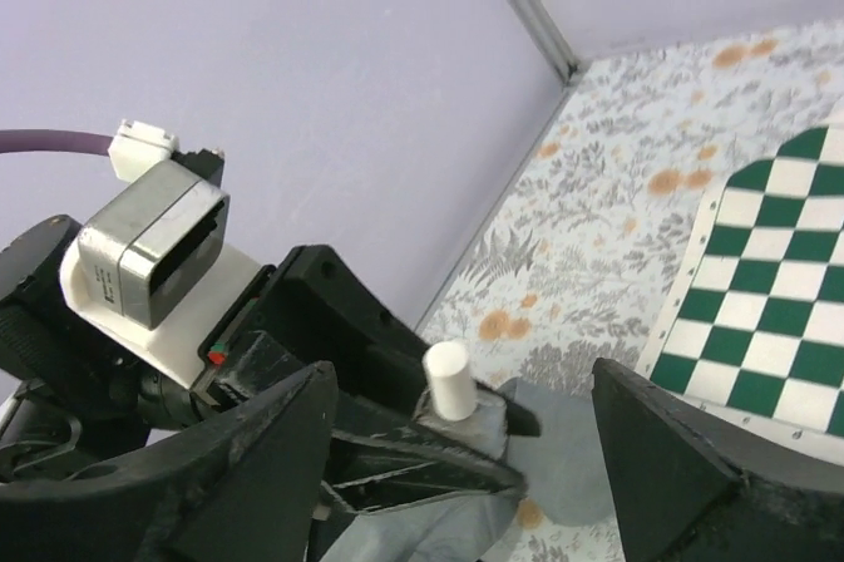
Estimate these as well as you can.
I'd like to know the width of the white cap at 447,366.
1.5 cm
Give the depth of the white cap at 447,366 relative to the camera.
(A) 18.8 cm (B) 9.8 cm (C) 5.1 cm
A
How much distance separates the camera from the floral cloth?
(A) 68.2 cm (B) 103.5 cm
A
